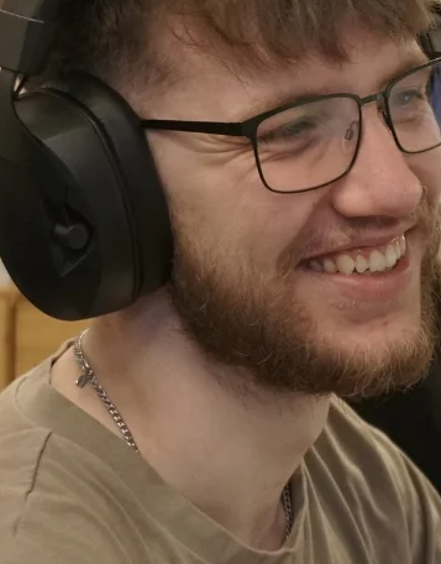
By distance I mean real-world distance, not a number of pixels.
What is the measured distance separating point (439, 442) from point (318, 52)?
3.25 ft

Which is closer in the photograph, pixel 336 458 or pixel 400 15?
pixel 400 15

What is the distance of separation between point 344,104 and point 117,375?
0.85 feet

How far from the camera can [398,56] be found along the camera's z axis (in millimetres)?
818

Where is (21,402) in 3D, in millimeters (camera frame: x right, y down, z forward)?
(-147, 89, 846)

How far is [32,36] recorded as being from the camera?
0.76m

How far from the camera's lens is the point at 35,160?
0.77 m

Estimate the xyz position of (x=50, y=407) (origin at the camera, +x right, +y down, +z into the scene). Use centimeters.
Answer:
(-12, 9, 83)

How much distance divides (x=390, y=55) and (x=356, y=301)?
18 cm

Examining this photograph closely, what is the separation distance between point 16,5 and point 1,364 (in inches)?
122

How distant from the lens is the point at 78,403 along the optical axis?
837 mm

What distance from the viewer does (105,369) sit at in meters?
0.86

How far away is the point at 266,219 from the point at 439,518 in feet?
1.35

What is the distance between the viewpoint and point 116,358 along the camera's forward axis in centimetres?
85

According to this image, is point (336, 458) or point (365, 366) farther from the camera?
point (336, 458)

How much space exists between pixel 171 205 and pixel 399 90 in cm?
18

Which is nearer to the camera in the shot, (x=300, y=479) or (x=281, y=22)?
(x=281, y=22)

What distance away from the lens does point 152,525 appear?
2.60ft

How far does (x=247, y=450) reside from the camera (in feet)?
2.80

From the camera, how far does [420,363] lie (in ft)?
2.73

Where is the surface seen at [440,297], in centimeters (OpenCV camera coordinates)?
(27, 2, 139)
